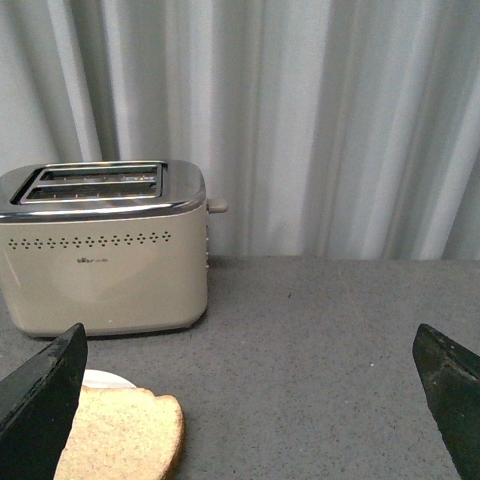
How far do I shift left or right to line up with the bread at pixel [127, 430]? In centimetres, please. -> left by 8.3
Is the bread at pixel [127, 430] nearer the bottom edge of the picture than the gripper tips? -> yes
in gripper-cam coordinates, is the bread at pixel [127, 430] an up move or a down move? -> down
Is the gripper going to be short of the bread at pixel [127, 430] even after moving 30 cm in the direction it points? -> no
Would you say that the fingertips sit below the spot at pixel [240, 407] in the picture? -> no
